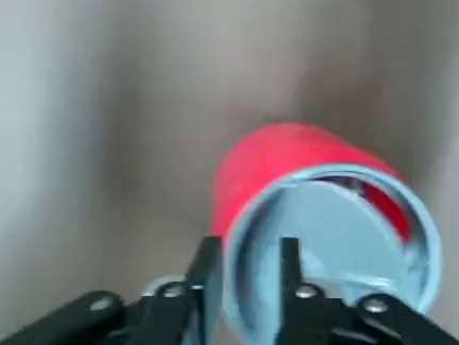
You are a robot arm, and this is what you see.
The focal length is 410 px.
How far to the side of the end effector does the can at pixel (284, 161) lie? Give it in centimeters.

1.4 centimetres to the right.

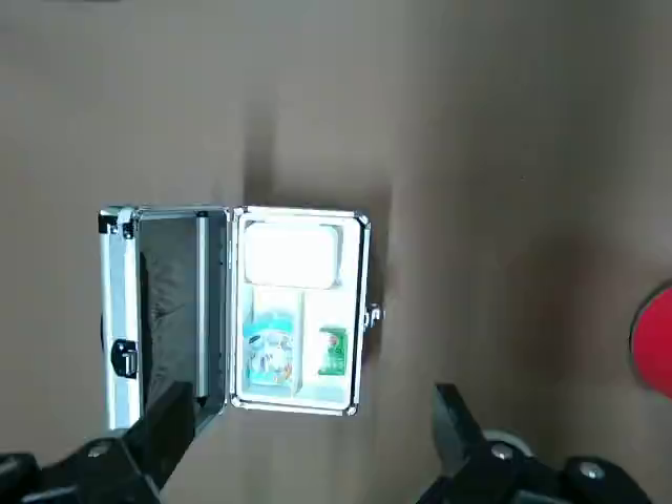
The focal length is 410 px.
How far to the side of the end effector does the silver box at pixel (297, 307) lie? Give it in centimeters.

4.8 centimetres to the left.

